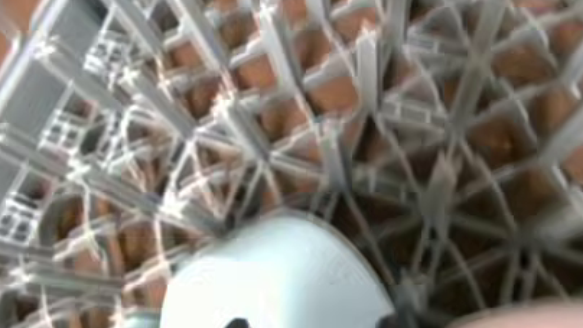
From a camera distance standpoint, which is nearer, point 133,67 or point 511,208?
point 511,208

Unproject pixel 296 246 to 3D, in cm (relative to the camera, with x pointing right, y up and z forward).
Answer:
(0.2, -3.2, 18.0)

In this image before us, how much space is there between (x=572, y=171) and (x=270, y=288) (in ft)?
0.664

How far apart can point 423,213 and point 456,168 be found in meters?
0.035

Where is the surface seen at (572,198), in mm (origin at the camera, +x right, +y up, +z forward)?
(155, -19, 252)

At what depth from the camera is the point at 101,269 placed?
0.300m

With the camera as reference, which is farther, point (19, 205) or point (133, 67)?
point (133, 67)

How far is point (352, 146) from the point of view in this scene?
0.286 metres

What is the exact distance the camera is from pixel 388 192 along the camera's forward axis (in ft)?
0.887

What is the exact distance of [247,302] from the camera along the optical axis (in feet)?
0.566

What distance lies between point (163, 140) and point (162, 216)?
0.179ft

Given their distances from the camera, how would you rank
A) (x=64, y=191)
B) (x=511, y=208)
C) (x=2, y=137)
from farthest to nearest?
(x=64, y=191), (x=511, y=208), (x=2, y=137)

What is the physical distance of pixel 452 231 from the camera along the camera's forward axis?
260 mm

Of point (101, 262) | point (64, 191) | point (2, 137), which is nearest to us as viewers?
point (2, 137)

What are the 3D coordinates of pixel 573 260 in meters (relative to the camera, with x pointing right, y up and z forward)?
(0.151, -0.052, 0.243)

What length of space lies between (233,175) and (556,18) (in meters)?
0.227

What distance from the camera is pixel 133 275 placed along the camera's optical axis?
11.68 inches

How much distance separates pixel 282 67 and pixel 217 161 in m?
0.077

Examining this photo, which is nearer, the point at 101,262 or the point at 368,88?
the point at 368,88

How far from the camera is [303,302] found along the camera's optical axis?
6.56 inches

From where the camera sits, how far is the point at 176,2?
253 millimetres

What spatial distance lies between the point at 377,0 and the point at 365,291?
212mm

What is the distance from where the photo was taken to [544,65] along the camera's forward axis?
288 millimetres
